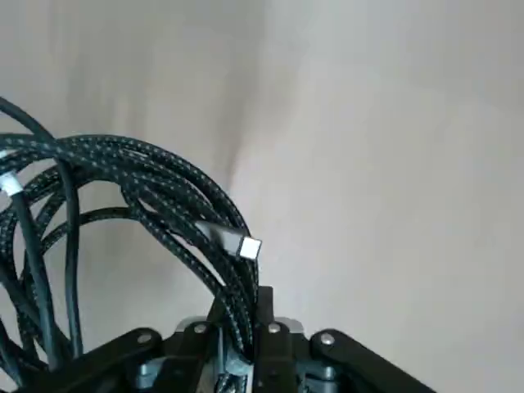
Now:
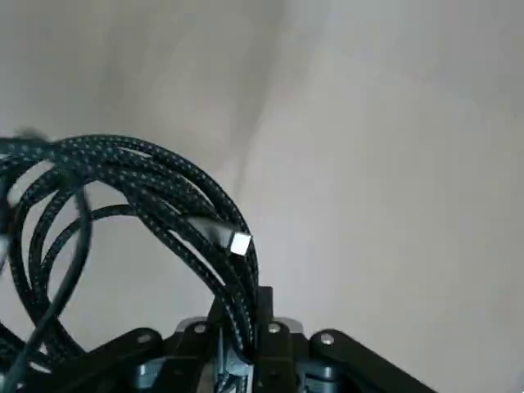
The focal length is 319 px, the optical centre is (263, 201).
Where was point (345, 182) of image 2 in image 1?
[354, 203]
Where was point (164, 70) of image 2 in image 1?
[147, 94]
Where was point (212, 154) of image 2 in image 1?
hidden
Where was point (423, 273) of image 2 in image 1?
[445, 293]
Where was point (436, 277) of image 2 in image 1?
[459, 297]
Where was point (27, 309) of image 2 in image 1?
moved
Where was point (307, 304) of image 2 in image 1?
hidden
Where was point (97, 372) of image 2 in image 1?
on the gripper
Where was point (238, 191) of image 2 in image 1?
hidden
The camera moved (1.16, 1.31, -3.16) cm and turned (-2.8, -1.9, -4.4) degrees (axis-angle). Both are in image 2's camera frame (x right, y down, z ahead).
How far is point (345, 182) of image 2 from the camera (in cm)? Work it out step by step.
In image 1: (354, 203)
Lens distortion: small
With the camera's turn undone = (354, 203) rotated by (2.8, 1.9, 4.4) degrees = (366, 195)
Shift in x = 366 - 345 = 21 px
Pixels from centre = 366 - 263 = 103 px
Depth = (focal length · move right - pixels from centre · move ahead) / shift = (319 · 1.16 - 103 · (-3.16)) / 21 = (370.04 - (-325.48)) / 21 = 695.52 / 21 = 33.1 cm
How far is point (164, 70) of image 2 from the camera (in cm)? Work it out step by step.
In image 1: (147, 94)
Lens distortion: small
With the camera's turn undone = (147, 94) rotated by (2.8, 1.9, 4.4) degrees = (166, 69)
Shift in x = 166 - 164 = 2 px, too small to triangulate
Depth by eye ≈ 29.8 cm
